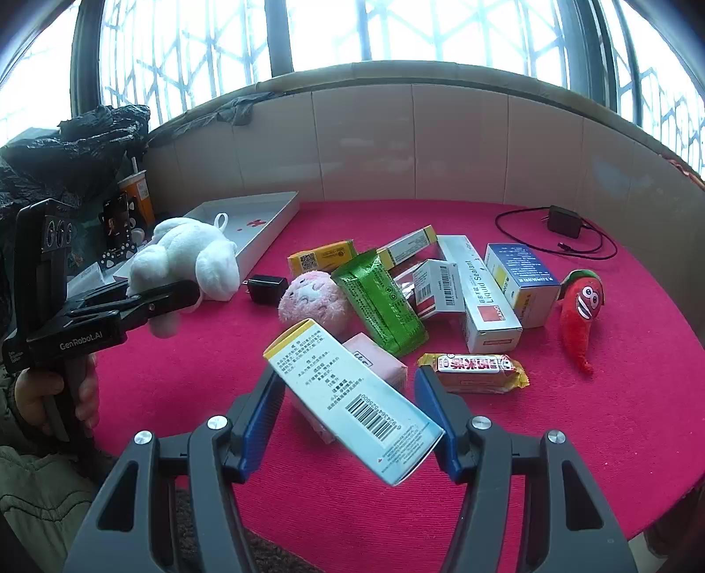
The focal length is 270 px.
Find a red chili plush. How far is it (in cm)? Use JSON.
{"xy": [581, 293], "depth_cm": 19.4}
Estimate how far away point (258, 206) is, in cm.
54.0
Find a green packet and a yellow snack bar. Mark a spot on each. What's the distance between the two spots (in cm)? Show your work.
Green packet: at (395, 327), depth ≈ 22.1 cm
Yellow snack bar: at (326, 257), depth ≈ 29.3 cm
Offset in the image plane ≈ 9.2 cm
Depth offset = 29.3 − 22.1 = 7.2 cm
Total distance = √(offset in the image plane² + depth offset²) = √(9.2² + 7.2²) = 11.7 cm
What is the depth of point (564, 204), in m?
0.453
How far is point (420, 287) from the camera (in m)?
0.243
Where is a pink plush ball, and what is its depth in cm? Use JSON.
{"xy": [314, 297], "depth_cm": 23.2}
